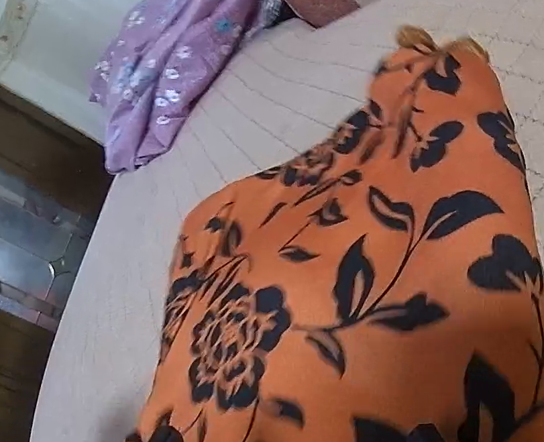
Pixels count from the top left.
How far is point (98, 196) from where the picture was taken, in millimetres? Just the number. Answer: 1232
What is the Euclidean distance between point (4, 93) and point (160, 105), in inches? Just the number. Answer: 32.0
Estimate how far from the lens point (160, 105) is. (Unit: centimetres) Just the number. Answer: 66.6
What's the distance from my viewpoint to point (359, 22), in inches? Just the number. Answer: 18.7
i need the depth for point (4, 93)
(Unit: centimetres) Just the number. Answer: 107.9
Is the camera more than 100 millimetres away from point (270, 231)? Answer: yep
